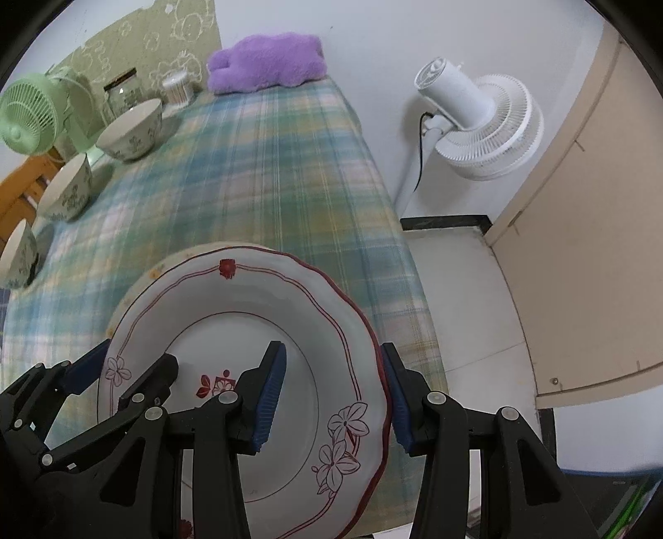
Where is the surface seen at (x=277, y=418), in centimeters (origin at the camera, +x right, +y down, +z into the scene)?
(-2.7, 6.8, 11.5)

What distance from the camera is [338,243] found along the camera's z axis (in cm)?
22.1

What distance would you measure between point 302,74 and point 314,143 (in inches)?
8.63

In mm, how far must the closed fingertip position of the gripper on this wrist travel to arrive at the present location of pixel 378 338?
69

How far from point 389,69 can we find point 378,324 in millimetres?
587

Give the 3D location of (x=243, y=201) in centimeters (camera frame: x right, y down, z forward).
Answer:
(-8.8, -8.5, 24.2)

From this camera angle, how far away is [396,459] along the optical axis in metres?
0.15

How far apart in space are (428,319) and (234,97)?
1.574ft

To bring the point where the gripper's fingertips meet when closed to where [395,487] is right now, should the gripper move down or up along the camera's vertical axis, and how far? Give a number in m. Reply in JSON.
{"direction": "down", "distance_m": 0.113}

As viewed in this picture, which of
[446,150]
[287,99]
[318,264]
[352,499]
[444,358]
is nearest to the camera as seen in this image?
[352,499]

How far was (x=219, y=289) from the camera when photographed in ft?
0.43

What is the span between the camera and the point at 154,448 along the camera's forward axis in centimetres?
4.8

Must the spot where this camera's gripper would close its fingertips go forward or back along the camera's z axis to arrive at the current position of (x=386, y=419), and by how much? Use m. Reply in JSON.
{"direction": "back", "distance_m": 0.043}

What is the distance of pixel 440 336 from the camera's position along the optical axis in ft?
3.02

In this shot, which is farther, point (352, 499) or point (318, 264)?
point (318, 264)

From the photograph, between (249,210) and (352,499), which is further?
(249,210)

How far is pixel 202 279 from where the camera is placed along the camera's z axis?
0.13 m

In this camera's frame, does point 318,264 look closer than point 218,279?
No

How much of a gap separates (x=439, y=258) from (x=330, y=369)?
107.8 cm

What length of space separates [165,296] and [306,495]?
131 millimetres

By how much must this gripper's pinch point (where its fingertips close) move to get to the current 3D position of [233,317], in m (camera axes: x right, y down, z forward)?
(-0.054, -0.018, 0.004)

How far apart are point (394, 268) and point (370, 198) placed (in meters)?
0.08

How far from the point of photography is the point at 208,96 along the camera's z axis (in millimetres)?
368

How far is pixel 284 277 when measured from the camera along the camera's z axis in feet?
0.40

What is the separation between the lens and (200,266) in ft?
0.42

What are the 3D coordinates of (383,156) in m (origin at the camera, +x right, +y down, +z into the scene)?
(0.162, -0.383, 0.687)

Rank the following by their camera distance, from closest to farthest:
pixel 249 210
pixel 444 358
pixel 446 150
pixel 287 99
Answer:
1. pixel 249 210
2. pixel 287 99
3. pixel 446 150
4. pixel 444 358
